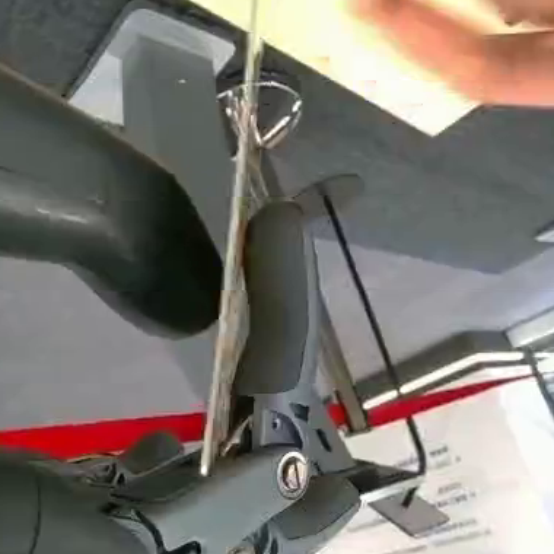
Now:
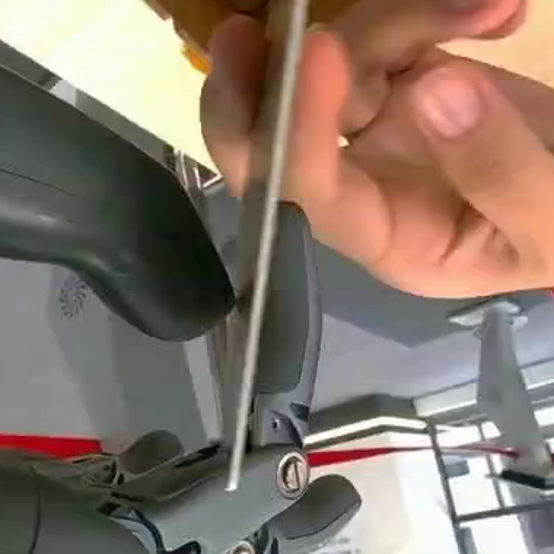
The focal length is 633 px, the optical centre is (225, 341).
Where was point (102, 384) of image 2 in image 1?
[202, 354]
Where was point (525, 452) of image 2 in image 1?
out of view
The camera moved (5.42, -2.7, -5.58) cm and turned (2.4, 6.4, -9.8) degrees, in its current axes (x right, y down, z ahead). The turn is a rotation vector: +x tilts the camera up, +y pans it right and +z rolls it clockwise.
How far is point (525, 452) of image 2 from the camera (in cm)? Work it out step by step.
Same point in image 1: out of view, so can't triangulate
Estimated depth ≈ 320.8 cm
